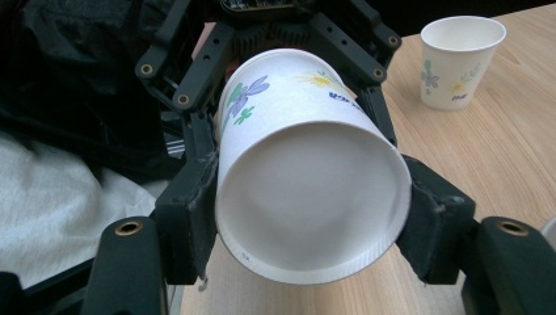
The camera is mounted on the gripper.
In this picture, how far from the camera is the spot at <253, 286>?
23.6 centimetres
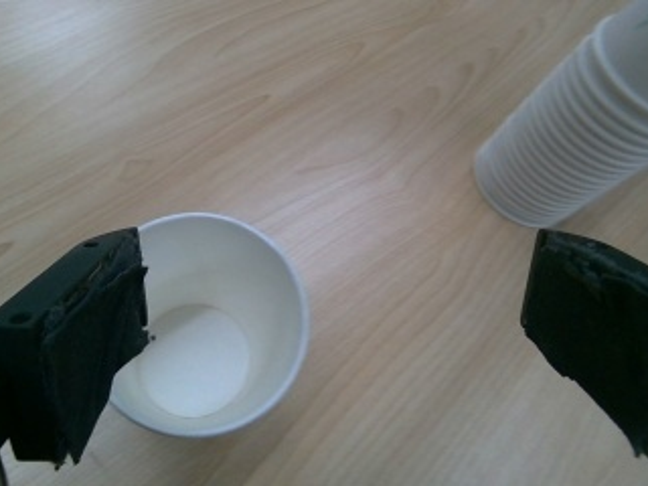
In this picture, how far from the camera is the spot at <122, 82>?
26.3 centimetres
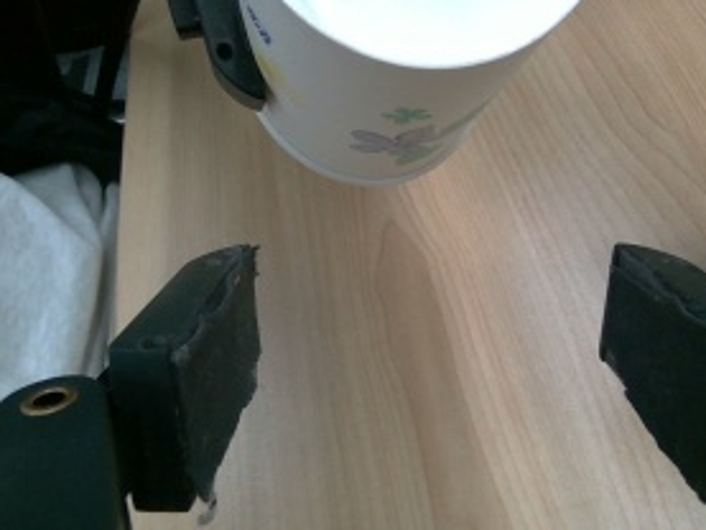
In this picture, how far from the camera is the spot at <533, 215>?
22.9 centimetres
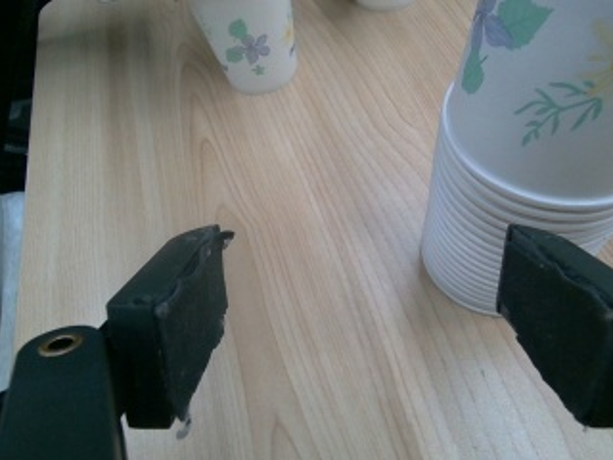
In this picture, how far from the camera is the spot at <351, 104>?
28.1 centimetres
